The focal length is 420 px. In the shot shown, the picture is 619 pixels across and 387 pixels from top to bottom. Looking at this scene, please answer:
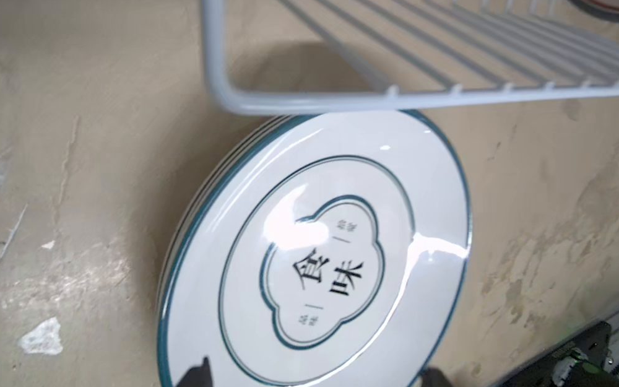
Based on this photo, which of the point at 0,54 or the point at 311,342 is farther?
the point at 311,342

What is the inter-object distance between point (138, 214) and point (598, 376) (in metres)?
0.482

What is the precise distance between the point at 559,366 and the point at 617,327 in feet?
0.531

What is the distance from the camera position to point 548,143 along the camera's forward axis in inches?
14.23

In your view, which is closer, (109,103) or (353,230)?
(109,103)

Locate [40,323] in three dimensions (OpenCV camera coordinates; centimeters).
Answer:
(-11.9, 5.3, 19.2)

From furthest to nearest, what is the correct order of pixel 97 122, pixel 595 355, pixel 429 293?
pixel 595 355
pixel 429 293
pixel 97 122

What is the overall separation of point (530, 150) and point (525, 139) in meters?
0.014

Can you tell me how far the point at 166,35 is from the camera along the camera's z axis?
18.2cm

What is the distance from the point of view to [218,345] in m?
0.221

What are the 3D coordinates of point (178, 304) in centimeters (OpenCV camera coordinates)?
(-5.7, 4.4, 18.6)

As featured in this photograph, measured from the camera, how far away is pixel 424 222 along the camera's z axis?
0.917 feet

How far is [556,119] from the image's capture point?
0.359 m

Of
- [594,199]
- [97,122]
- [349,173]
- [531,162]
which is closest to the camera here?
[97,122]

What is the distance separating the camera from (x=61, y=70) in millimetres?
166

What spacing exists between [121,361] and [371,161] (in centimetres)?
16.4

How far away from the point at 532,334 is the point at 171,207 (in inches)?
15.71

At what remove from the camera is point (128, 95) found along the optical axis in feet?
0.595

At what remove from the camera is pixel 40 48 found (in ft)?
0.527

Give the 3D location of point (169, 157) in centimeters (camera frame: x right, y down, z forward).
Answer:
(-6.7, -1.7, 19.9)

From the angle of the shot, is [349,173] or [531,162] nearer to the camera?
[349,173]

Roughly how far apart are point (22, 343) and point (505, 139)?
13.06 inches

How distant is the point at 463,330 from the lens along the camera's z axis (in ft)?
1.217
